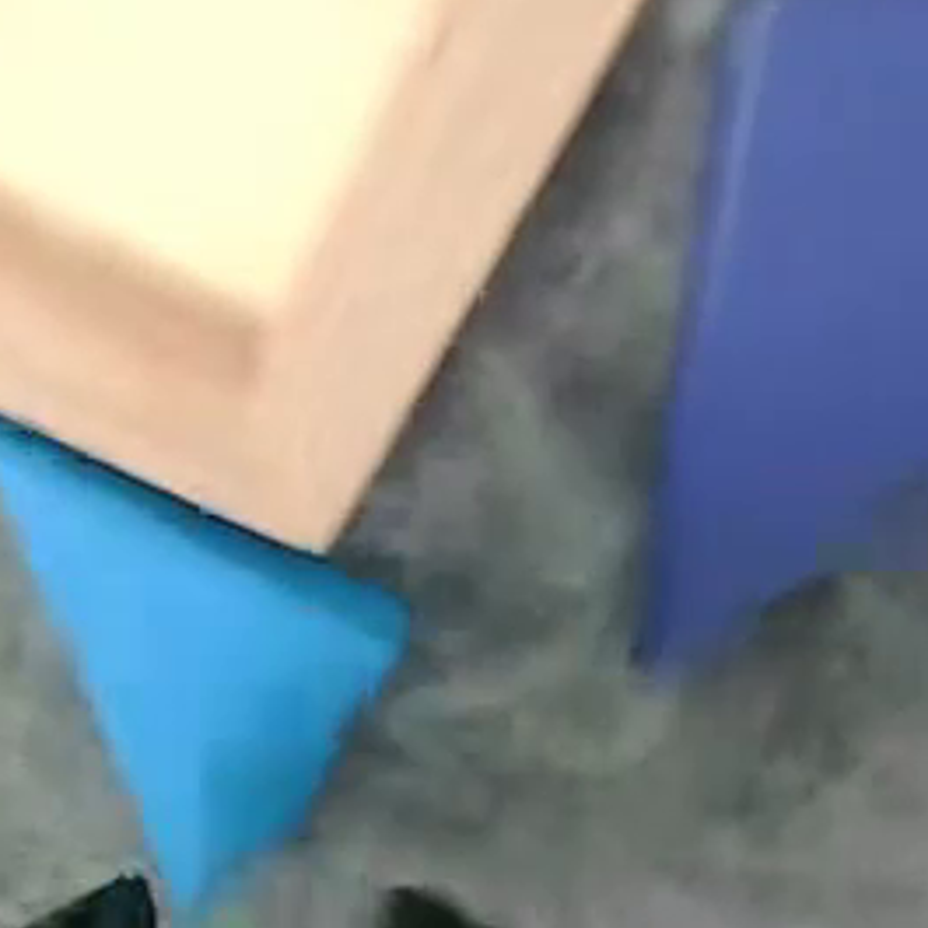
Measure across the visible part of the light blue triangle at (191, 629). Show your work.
Actual span ≈ 2.3 cm
Edge pixels: (77, 678), (338, 567)
Apparent span = sqrt((338 - 77)^2 + (678 - 567)^2) = 284 px
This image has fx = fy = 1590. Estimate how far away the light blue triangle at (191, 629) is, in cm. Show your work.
Depth = focal length * actual span / apparent span = 1590 * 2.3 / 284 = 12.9 cm
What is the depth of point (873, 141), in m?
0.102
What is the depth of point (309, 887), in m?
0.145
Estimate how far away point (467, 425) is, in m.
0.119
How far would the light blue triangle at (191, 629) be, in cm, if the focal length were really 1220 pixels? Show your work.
Depth = focal length * actual span / apparent span = 1220 * 2.3 / 284 = 9.9 cm
